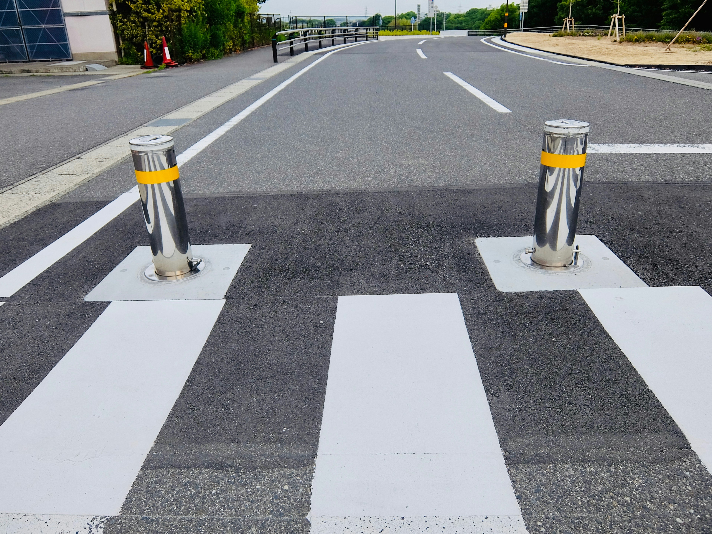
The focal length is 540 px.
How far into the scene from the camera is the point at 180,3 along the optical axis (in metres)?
19.0

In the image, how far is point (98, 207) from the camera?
516 centimetres

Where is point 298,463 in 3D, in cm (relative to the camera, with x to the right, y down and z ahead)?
(-23, 77, 214)

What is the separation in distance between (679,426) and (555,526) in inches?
31.7

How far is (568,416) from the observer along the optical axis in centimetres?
234

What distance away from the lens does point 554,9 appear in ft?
242

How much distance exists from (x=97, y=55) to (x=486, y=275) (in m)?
20.7

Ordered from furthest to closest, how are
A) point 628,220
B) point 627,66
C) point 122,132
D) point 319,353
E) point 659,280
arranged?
point 627,66
point 122,132
point 628,220
point 659,280
point 319,353

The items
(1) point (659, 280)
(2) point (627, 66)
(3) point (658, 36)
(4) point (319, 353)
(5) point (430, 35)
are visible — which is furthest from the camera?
(5) point (430, 35)

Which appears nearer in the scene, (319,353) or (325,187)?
(319,353)

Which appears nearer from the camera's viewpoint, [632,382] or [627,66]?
[632,382]

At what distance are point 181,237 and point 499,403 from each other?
2.31m

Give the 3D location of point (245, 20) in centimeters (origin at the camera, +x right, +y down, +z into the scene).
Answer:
(-524, -1171, 2588)

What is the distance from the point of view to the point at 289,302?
3365 millimetres

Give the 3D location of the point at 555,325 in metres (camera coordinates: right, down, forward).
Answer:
(1.11, 0.32, 3.02)

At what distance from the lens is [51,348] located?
118 inches

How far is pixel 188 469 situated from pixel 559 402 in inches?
63.0

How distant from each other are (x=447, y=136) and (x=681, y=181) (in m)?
3.11

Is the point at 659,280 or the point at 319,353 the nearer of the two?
the point at 319,353

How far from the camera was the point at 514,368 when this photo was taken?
8.77ft

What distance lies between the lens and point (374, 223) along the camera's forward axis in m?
4.54

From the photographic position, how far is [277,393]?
101 inches

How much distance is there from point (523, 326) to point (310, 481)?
153 centimetres
